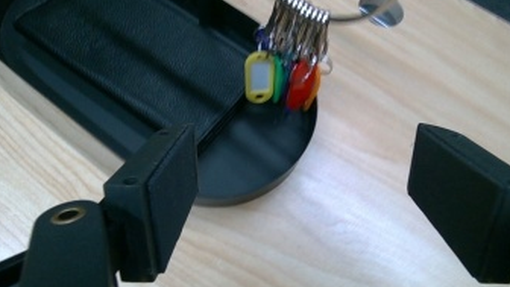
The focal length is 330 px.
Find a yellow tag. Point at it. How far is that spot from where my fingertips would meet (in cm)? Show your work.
Where the fingertips would meet: pixel (303, 152), depth ≈ 11.2 cm
Yellow tag: pixel (258, 64), depth ≈ 24.0 cm
Ahead = object depth − fingertip depth = 24.0 − 11.2 = 12.8 cm
Right of the fingertips ≈ -2.2 cm
Down from the fingertips ≈ -5.7 cm
Distance = √(ahead² + right² + down²) = √(12.8² + (-2.2)² + (-5.7)²) = 14.2 cm
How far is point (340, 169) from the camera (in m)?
0.268
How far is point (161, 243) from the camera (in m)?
0.074
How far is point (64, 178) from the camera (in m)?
0.235
